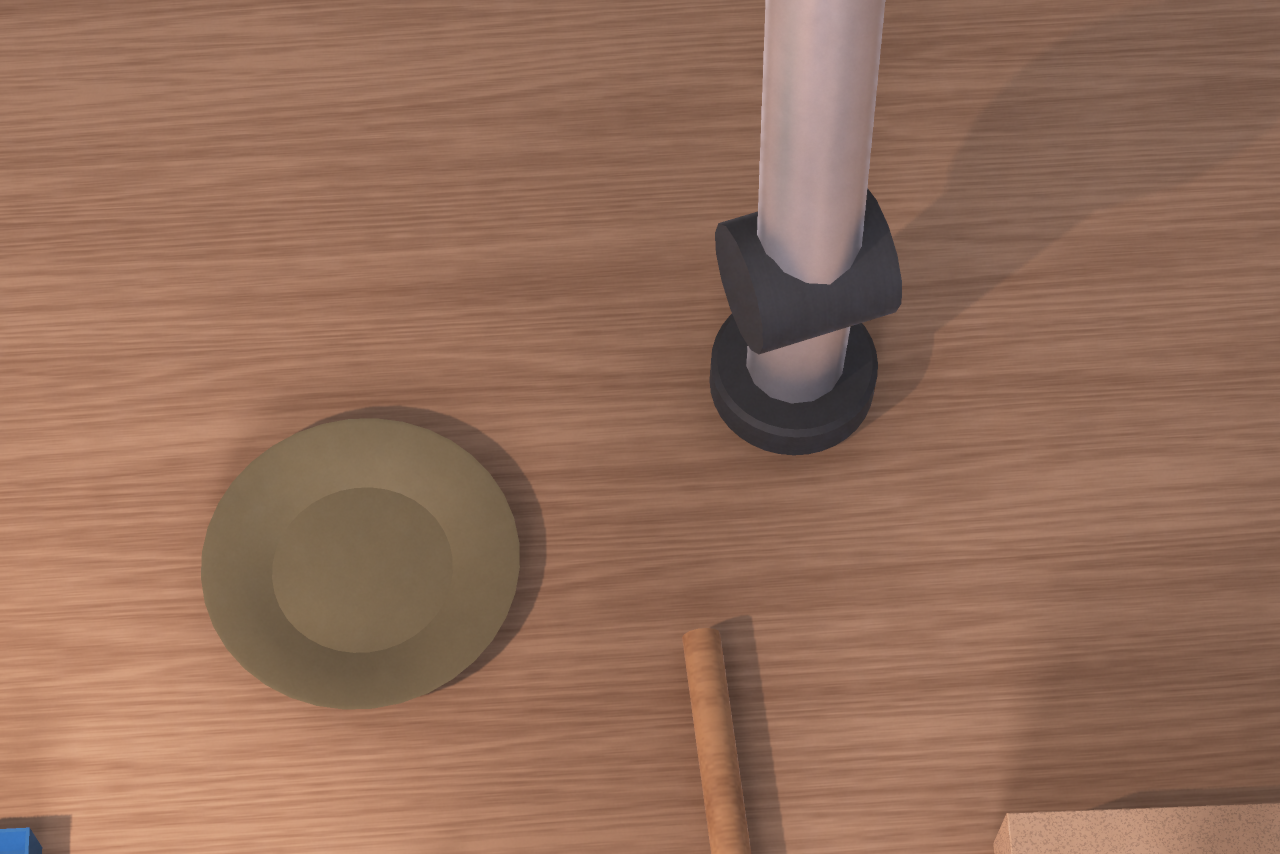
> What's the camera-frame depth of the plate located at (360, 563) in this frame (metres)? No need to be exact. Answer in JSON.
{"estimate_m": 1.7}
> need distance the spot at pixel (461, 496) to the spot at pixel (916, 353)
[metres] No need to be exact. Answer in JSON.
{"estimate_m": 0.3}
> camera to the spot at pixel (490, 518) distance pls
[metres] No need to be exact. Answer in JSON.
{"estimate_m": 1.7}
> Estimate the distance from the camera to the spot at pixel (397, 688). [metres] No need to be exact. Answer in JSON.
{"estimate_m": 1.6}
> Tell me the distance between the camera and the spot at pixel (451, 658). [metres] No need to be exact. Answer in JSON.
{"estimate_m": 1.7}
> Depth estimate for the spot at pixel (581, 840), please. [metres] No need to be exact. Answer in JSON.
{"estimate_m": 1.6}
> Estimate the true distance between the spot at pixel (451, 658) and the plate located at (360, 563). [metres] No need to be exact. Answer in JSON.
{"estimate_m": 0.1}
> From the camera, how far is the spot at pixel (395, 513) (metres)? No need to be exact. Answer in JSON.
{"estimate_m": 1.7}
